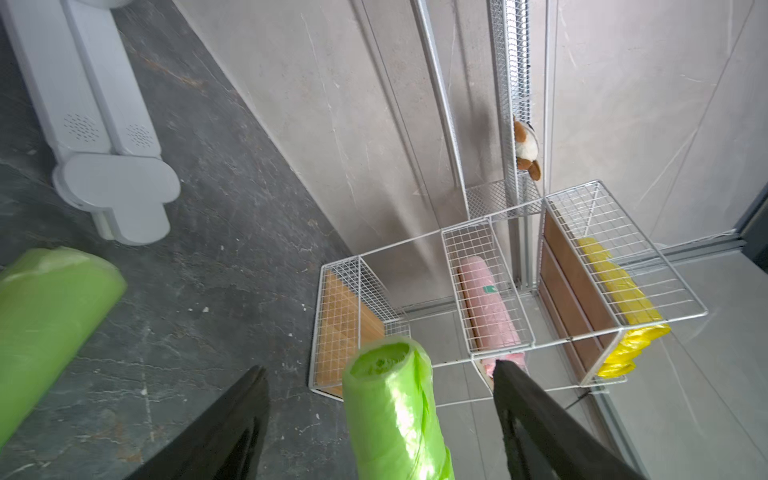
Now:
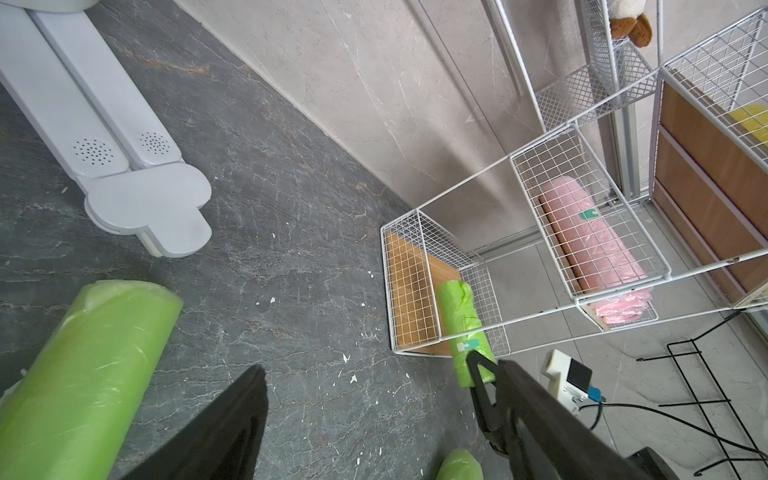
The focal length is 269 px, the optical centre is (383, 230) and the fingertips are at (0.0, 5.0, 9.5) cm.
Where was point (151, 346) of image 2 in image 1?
[87, 323]
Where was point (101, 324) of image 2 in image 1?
[48, 288]
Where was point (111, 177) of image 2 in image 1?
[90, 154]
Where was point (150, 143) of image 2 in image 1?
[135, 135]
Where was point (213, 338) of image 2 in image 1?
[136, 333]
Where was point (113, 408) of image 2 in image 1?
[32, 377]
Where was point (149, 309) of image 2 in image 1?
[98, 286]
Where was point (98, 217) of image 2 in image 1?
[65, 187]
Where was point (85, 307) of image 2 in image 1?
[36, 268]
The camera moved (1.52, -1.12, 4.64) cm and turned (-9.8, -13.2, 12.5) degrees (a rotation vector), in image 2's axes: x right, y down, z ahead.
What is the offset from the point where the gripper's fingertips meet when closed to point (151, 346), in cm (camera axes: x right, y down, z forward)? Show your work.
Match in image 1: (87, 323)
Lens distortion: small
Without the rotation = (87, 323) rotated by (9.8, 13.2, -12.5) degrees = (223, 305)
Parallax in x = 223 - 151 = 72 px
Pixels from centre = 223 - 383 = -160 px
Depth = (focal length * move right - pixels from centre * move ahead) / parallax = (269 * 1.52 - (-160) * 4.64) / 72 = (408.88 - (-742.4)) / 72 = 1151.28 / 72 = 16.0 cm
Right of the camera: about -13.8 cm
Down from the camera: about 6.5 cm
From the fingertips = (right, down, depth) - fingertips = (-13.8, 6.5, 16.0) - (0.0, 5.0, 9.5) = (-13.8, 1.5, 6.5) cm
Between the fingers? no
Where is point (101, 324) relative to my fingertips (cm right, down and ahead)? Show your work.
Match in image 1: (48, 288)
Lens distortion: small
Without the rotation = (48, 288) rotated by (9.8, 13.2, -12.5) degrees = (190, 283)
Parallax in x = 190 - 101 = 89 px
Pixels from centre = 190 - 383 = -193 px
Depth = (focal length * move right - pixels from centre * move ahead) / parallax = (269 * 1.52 - (-193) * 4.64) / 89 = (408.88 - (-895.52)) / 89 = 1304.4 / 89 = 14.7 cm
Right of the camera: about -15.4 cm
Down from the camera: about 4.8 cm
From the fingertips = (right, down, depth) - fingertips = (-15.4, 4.8, 14.7) - (0.0, 5.0, 9.5) = (-15.4, -0.2, 5.2) cm
Between the fingers? no
